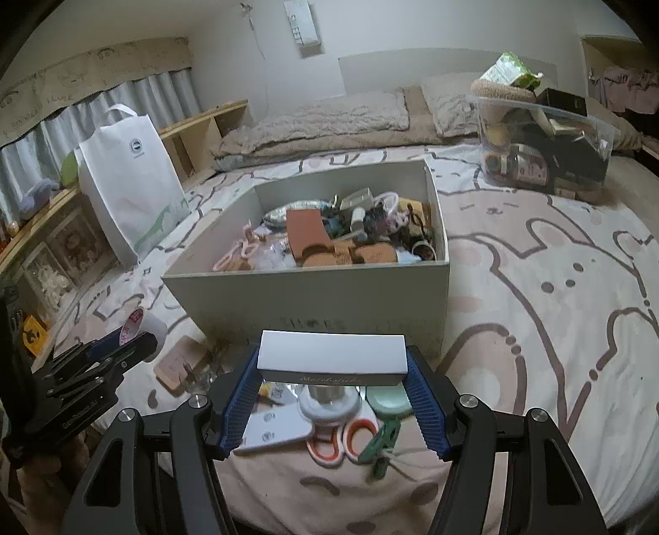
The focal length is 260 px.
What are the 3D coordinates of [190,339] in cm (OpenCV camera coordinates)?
(-19.1, 9.5, 31.1)

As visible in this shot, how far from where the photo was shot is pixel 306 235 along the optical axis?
0.975 feet

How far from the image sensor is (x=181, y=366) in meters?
0.27

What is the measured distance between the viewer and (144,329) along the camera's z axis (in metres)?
0.17

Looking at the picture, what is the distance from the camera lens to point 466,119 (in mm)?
713

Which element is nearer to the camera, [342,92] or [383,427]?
[383,427]

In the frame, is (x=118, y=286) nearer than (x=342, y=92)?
Yes

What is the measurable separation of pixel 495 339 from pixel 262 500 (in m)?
0.27

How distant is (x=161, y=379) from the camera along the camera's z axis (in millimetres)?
258

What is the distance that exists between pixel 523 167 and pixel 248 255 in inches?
22.51

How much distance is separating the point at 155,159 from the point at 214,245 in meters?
0.47

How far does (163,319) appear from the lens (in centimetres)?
37.2

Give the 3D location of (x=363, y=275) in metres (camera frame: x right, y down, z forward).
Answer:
(0.024, 0.006, 0.186)

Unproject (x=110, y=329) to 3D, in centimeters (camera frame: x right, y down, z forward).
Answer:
(-43.7, 11.5, 37.2)

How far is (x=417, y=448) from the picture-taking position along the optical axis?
0.523ft

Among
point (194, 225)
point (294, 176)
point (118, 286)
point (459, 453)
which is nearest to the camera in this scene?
point (459, 453)

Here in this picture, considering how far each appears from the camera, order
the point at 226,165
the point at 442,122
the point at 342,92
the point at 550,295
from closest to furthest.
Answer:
the point at 550,295 < the point at 442,122 < the point at 226,165 < the point at 342,92

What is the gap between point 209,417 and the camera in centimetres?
6.5

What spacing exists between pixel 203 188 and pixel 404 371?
102.7 centimetres

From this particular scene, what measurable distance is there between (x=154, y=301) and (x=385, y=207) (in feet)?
1.47

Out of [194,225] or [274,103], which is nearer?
[194,225]

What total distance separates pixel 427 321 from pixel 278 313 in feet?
0.44

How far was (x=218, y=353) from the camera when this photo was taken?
298 millimetres
